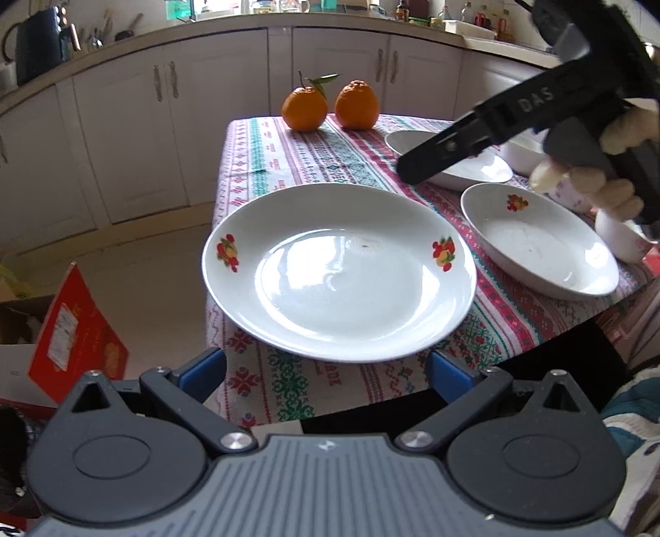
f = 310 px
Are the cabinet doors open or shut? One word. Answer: Shut
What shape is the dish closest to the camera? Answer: Oval with a smooth rim
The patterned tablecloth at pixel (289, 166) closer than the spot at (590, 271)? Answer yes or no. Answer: No.
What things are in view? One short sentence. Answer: Two orange fruits, white dishes, a patterned tablecloth, a red and white box, cabinets, a kettle and a second gripper are in view.
